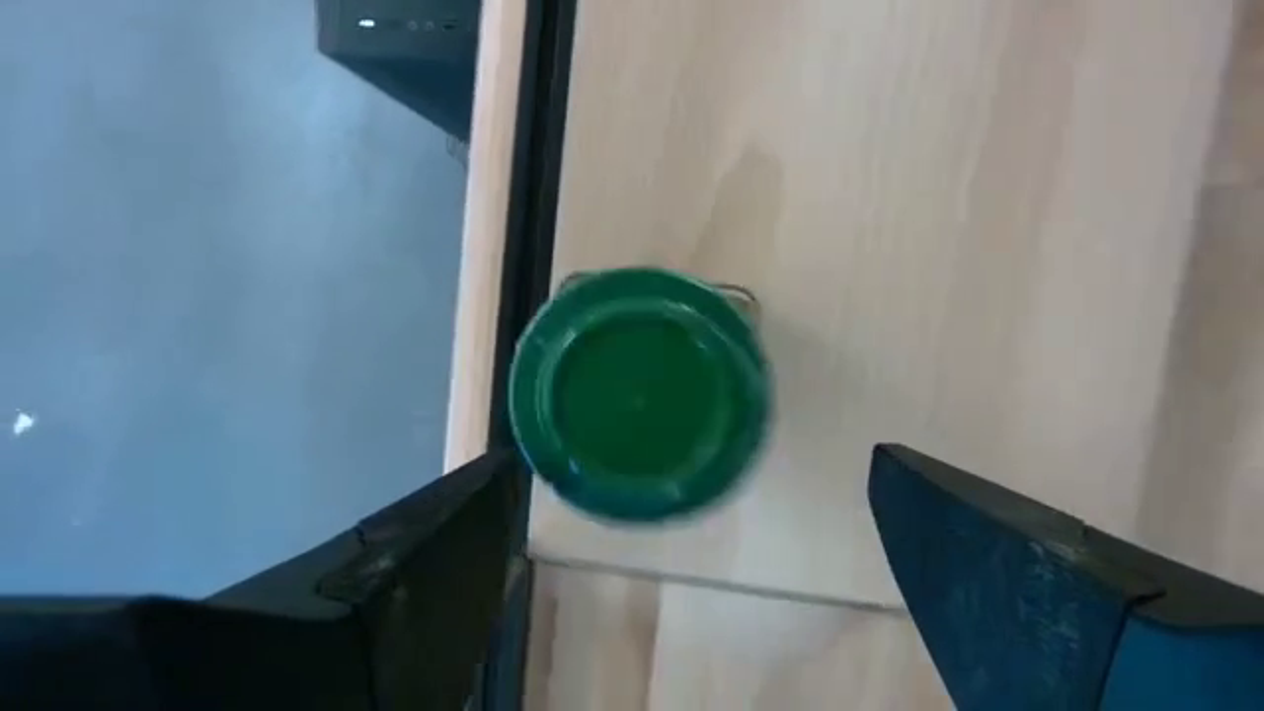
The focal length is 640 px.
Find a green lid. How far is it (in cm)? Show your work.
Location: (638, 374)
Edge pixels: (510, 395), (769, 395)
Apparent size = 769 − 510 = 259 px
Actual size ≈ 4.3 cm
Depth = focal length × actual size ÷ apparent size = 640 × 4.3 ÷ 259 = 10.6 cm
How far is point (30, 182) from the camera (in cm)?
110.7
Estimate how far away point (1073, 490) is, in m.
0.20
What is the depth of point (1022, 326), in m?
0.20
